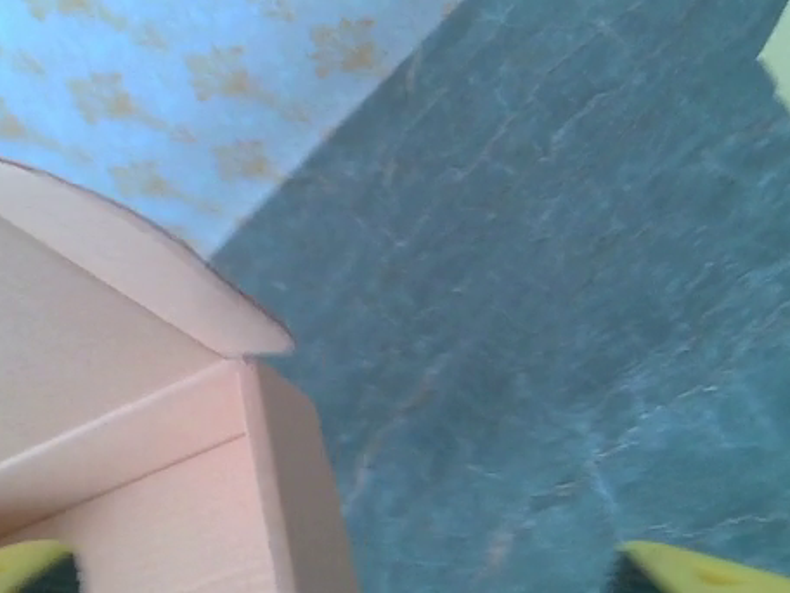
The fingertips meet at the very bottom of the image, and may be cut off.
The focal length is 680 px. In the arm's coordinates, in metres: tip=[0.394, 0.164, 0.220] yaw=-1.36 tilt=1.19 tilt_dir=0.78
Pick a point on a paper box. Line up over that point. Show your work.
Paper box: pixel (18, 364)
Where the gripper would land: right of the picture
Error right in the picture ≈ -0.082 m
Error up in the picture ≈ 0.049 m
Picture right, in the arm's axes = (cos(yaw), sin(yaw)) = (cos(-1.36), sin(-1.36)) = (0.209, -0.978)
Picture up, in the arm's axes = (-sin(yaw), cos(yaw)) = (0.978, 0.209)
Move = error right * picture right + error up * picture up = -0.082 * (0.209, -0.978) + 0.049 * (0.978, 0.209) = (0.031, 0.090) m
Goal = tip + move = (0.394, 0.164) + (0.031, 0.090) = (0.425, 0.254) m
Length of the move = sqrt(0.031^2 + 0.090^2) = 0.095 m
Already lined up (within 0.02 m)? 0.095 >= 0.02, so no
